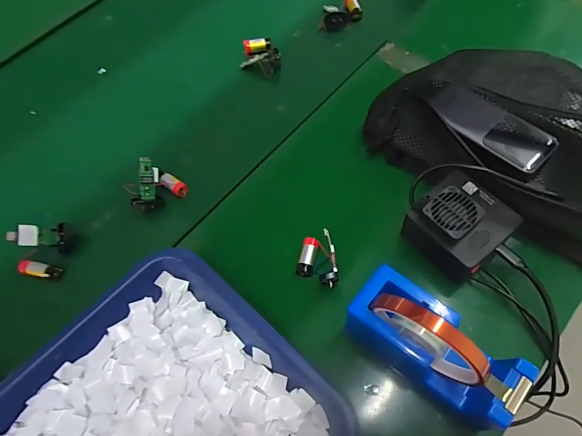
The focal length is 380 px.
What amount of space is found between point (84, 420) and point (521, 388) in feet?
1.115

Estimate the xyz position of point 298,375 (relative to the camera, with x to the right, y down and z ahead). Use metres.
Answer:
(0.006, 0.132, 0.309)

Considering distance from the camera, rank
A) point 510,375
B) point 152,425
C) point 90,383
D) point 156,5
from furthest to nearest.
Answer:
1. point 156,5
2. point 90,383
3. point 152,425
4. point 510,375

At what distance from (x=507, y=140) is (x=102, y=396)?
457mm

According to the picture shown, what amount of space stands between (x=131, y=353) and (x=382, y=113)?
1.100 ft

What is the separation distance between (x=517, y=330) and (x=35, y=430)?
1.388 feet

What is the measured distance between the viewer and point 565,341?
36.24 inches

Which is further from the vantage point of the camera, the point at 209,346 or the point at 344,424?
the point at 209,346

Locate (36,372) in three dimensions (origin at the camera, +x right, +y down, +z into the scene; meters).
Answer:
(-0.213, 0.131, 0.328)

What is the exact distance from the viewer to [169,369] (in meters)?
0.331

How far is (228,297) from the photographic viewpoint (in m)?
0.339

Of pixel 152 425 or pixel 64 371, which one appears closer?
pixel 152 425

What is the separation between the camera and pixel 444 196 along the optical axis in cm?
32.9

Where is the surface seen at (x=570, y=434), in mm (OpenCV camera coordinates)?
(325, 252, 406)

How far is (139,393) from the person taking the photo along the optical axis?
12.74 inches

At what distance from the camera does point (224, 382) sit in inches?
12.70

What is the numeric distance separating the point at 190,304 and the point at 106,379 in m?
0.095

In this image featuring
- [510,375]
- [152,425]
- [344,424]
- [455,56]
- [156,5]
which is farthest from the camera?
[156,5]

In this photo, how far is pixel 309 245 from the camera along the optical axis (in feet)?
1.223

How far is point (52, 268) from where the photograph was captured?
395mm

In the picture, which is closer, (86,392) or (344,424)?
(344,424)

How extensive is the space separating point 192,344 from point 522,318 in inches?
11.60

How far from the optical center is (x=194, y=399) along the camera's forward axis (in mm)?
316
